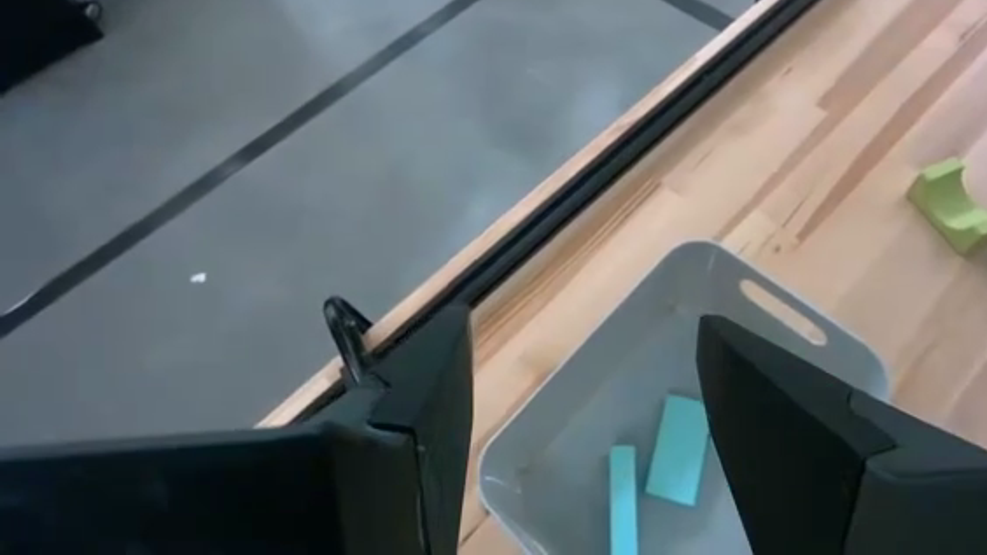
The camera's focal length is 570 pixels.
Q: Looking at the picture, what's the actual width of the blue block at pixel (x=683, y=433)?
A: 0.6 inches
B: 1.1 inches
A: B
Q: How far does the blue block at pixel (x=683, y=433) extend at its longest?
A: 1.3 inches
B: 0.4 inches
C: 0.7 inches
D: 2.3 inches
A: D
